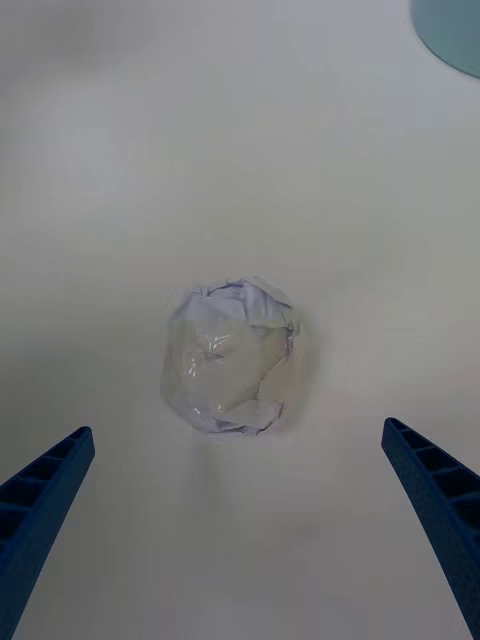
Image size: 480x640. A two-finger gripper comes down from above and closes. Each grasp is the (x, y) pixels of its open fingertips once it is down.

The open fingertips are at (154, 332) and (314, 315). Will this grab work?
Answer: Yes

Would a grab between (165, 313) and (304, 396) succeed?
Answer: Yes

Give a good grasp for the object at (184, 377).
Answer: [[150, 399], [311, 322]]

